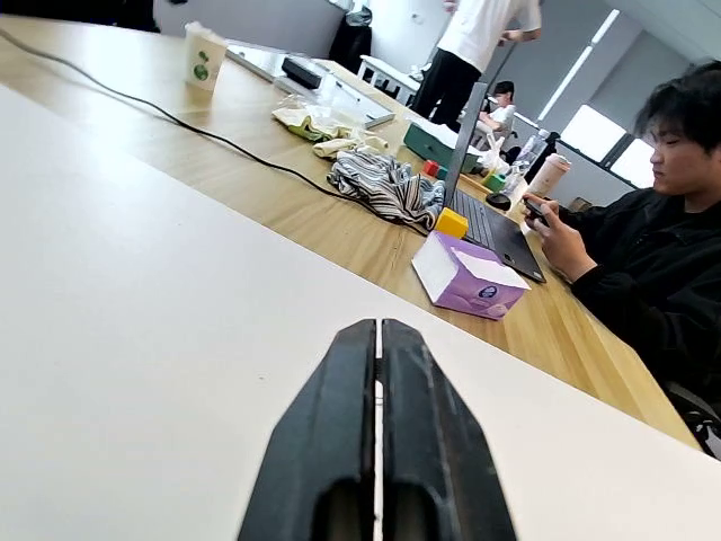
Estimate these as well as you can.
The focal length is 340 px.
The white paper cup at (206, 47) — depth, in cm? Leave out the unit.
60.0

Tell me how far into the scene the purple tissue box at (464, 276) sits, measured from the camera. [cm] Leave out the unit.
43.2

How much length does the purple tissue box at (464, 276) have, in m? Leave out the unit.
0.154

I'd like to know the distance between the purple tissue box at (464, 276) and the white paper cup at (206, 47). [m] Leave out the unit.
0.604

